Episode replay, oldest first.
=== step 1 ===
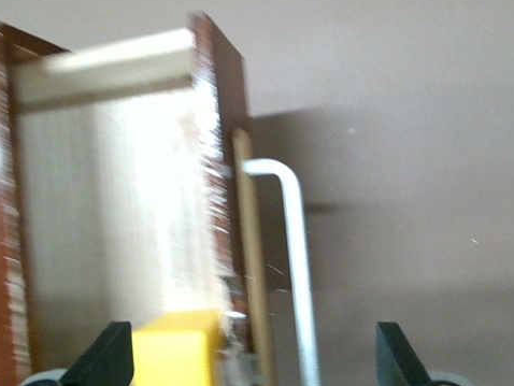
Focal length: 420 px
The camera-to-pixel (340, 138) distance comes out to 38.4 centimetres.
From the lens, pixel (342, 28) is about 38.2 centimetres away.
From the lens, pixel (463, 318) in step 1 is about 35.7 centimetres away.
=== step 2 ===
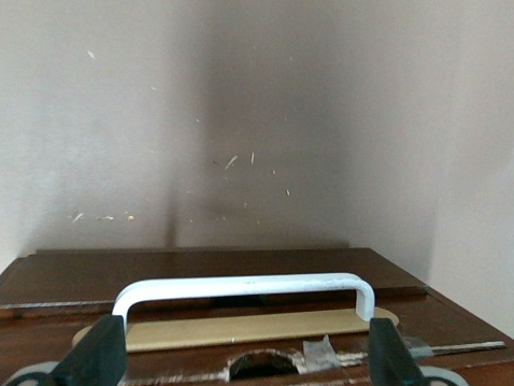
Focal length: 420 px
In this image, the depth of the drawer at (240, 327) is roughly 25.1 centimetres.
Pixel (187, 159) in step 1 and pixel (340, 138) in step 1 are 15.6 centimetres apart.
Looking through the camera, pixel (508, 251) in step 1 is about 34.6 centimetres away.
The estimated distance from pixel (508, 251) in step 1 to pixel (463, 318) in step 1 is 7.0 centimetres.
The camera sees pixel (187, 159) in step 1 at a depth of 29.6 centimetres.
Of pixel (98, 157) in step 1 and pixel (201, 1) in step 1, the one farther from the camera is pixel (201, 1) in step 1.
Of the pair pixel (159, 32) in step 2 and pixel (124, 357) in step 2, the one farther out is pixel (159, 32) in step 2.
